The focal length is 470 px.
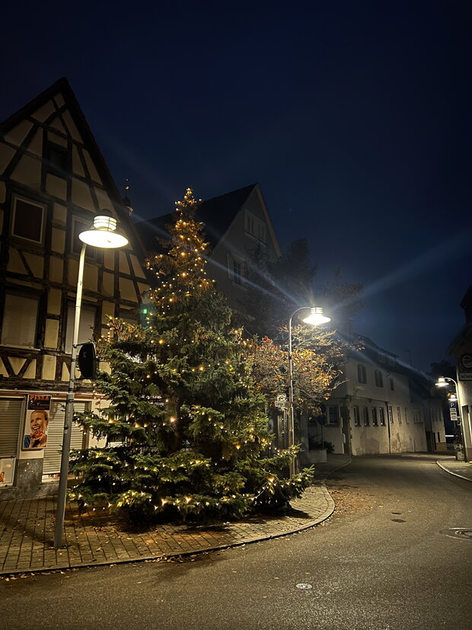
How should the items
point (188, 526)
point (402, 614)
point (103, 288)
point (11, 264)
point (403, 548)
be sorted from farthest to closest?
point (103, 288) → point (11, 264) → point (188, 526) → point (403, 548) → point (402, 614)

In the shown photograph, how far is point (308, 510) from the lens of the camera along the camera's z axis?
1258cm

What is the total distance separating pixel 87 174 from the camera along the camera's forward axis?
17.4 meters

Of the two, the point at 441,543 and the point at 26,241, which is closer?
the point at 441,543

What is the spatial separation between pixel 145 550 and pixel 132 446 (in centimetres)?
264

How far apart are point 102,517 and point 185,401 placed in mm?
3289

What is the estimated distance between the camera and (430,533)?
32.6 feet

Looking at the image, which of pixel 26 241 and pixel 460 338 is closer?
pixel 26 241

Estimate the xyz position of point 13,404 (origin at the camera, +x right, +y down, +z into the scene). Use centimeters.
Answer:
(-672, 271, 1423)

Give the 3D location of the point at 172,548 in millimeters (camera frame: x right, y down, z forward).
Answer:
(-1145, 4197, 8500)

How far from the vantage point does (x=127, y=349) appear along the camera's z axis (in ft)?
37.1

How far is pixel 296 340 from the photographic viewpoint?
20.4 meters

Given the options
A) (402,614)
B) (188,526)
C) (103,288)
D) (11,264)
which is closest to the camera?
(402,614)

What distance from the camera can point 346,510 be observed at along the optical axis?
42.7 feet

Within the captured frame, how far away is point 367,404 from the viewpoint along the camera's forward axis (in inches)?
1593

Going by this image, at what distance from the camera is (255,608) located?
5.62m

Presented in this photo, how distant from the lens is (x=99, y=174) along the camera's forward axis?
58.9 ft

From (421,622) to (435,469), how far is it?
21750mm

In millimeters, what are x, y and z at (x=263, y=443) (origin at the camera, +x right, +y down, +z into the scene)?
(622, 2959, 10852)

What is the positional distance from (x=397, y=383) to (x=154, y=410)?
42633mm

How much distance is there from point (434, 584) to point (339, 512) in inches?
258

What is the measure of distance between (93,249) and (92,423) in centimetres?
901

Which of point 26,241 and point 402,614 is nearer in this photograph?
point 402,614
